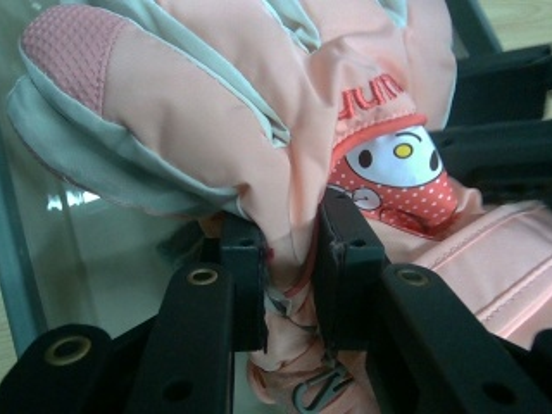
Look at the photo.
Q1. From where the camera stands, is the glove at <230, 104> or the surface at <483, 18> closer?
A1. the glove at <230, 104>

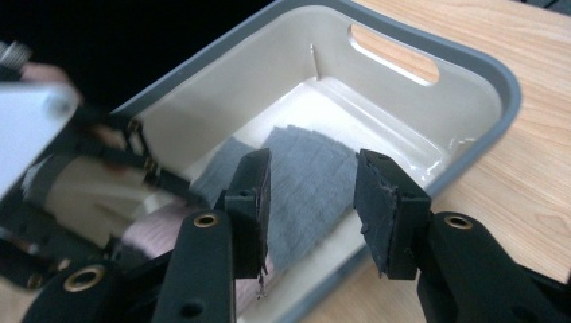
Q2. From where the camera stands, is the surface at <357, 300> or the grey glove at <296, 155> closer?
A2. the surface at <357, 300>

